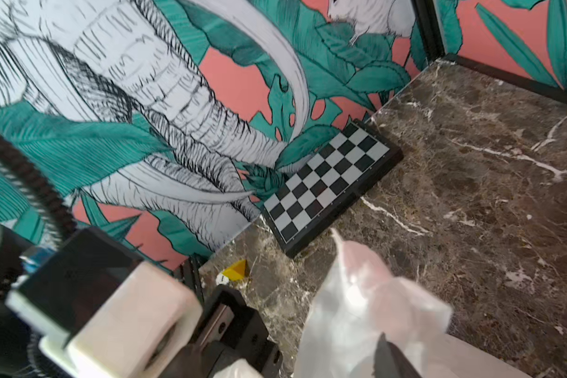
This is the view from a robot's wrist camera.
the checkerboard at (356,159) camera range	61 centimetres
